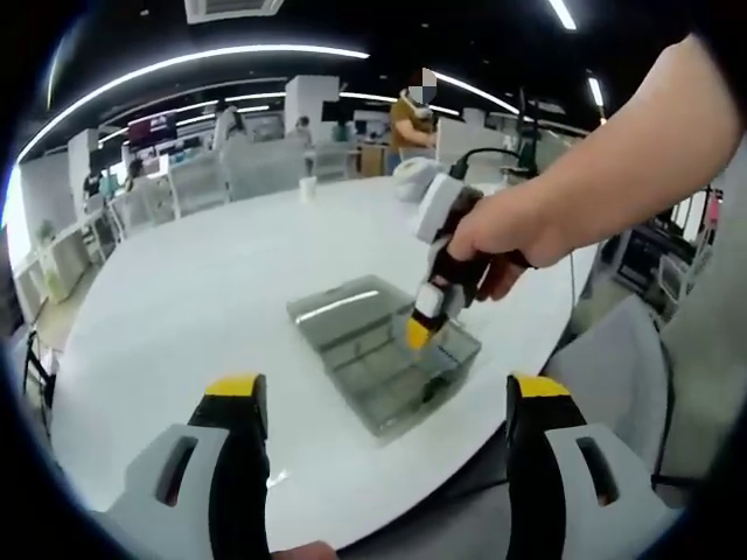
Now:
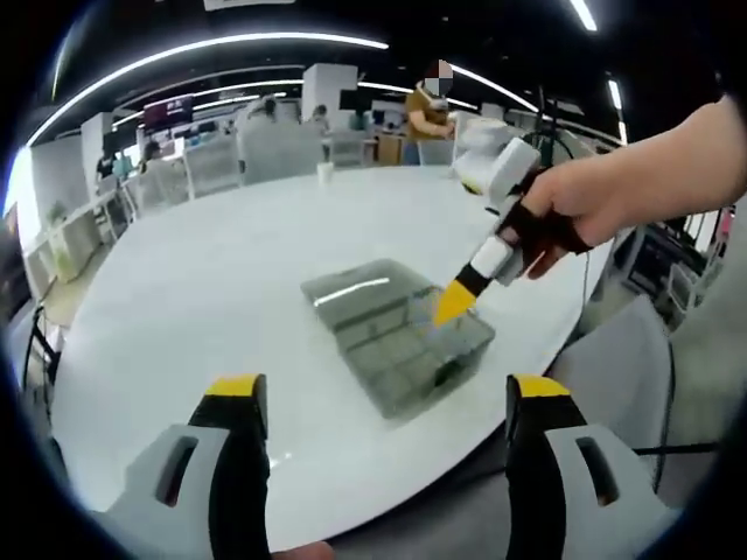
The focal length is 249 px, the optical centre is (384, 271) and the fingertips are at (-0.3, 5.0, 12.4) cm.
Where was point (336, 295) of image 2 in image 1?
[318, 312]
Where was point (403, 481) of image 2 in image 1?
[396, 497]
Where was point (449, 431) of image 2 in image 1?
[440, 445]
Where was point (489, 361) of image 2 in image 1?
[477, 373]
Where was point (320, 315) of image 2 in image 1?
[305, 335]
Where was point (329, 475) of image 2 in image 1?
[325, 493]
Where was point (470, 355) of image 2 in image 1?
[457, 369]
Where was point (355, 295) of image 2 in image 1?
[338, 312]
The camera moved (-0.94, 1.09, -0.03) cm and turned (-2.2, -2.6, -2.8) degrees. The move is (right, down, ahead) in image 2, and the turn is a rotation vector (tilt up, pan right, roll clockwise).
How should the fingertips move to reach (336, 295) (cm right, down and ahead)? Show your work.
Match in image 1: (318, 312)
Lens distortion: small
Corrected for the turn = (318, 312) rotated by (2.2, 2.6, 2.8) degrees = (329, 299)
Shift in x = 329 - 336 = -7 px, too small to triangulate
Depth by eye ≈ 35.9 cm
Right of the camera ≈ -7.0 cm
Down from the camera ≈ 3.6 cm
From the fingertips = (right, down, depth) - fingertips = (-7.0, 3.6, 35.9) - (-0.3, 5.0, 12.4) = (-6.7, -1.4, 23.5) cm
Between the fingers? no
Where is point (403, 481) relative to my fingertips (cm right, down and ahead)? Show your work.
Match in image 1: (396, 497)
Lens distortion: too large to triangulate
Depth by eye ≈ 16.9 cm
Right of the camera ≈ 1.8 cm
Down from the camera ≈ 19.6 cm
From the fingertips = (right, down, depth) - fingertips = (1.8, 19.6, 16.9) - (-0.3, 5.0, 12.4) = (2.1, 14.6, 4.5) cm
Between the fingers? no
